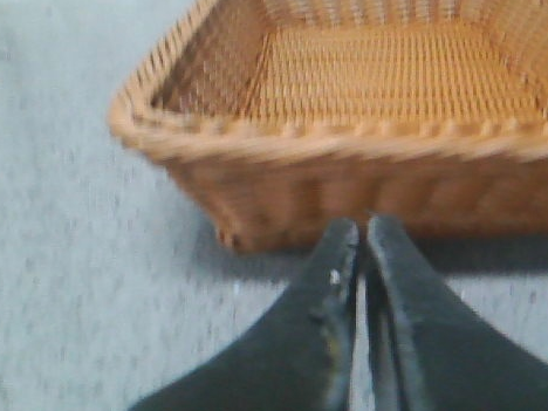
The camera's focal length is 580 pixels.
Would a 380 millimetres advance of the TCP along its approach vector fall short of the brown wicker basket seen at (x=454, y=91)?
Answer:
No.
How far is the brown wicker basket displaced sideways from the gripper fingers? Answer in mm. Reply in plain English.
Answer:
I'd say 64 millimetres to the right.
